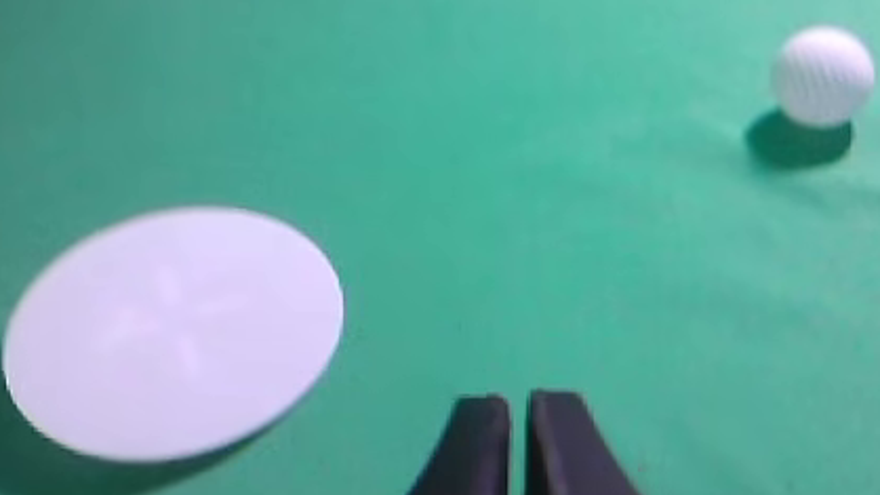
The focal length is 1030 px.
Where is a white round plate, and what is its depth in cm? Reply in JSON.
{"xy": [173, 331], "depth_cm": 38.2}
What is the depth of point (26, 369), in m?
0.368
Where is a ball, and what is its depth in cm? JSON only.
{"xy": [824, 66], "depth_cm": 41.0}
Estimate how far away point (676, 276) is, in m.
0.384
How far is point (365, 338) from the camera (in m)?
0.379
